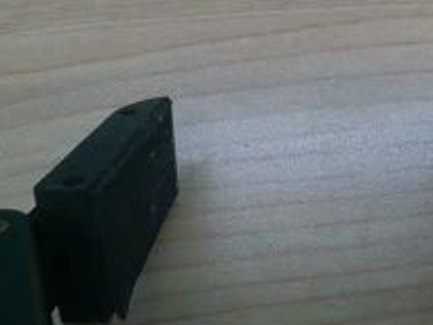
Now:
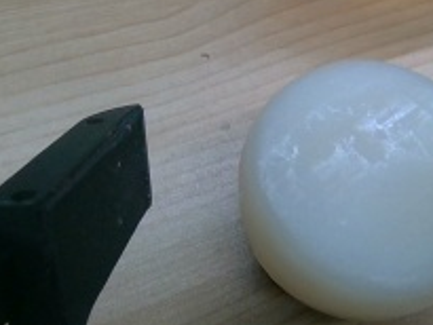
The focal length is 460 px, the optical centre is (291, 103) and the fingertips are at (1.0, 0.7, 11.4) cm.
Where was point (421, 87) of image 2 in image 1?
out of view
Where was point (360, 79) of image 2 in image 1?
out of view
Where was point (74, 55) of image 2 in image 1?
[422, 40]
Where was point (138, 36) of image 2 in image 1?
out of view
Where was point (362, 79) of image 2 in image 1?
out of view
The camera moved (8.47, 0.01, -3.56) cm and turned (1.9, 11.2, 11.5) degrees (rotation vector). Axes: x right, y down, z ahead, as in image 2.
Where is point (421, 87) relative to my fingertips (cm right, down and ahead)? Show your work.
In image 1: out of view, so can't triangulate
Depth: about 12.1 cm
Right of the camera = (x - centre x) * depth / focal length = (421 - 291) * 12.1 / 460 = 3.4 cm
Down from the camera = (y - centre y) * depth / focal length = (87 - 103) * 12.1 / 460 = -0.4 cm
From the fingertips = (right, down, depth) - fingertips = (3.4, -0.4, 12.1) - (1.0, 0.7, 11.4) = (2.4, -1.1, 0.7) cm
Between the fingers? maybe
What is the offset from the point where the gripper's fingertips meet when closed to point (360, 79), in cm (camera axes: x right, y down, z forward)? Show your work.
In image 1: out of view, so can't triangulate
Depth: about 12.0 cm
Right of the camera = (x - centre x) * depth / focal length = (360 - 291) * 12.0 / 460 = 1.8 cm
Down from the camera = (y - centre y) * depth / focal length = (79 - 103) * 12.0 / 460 = -0.6 cm
From the fingertips = (right, down, depth) - fingertips = (1.8, -0.6, 12.0) - (1.0, 0.7, 11.4) = (0.8, -1.3, 0.6) cm
Between the fingers? maybe
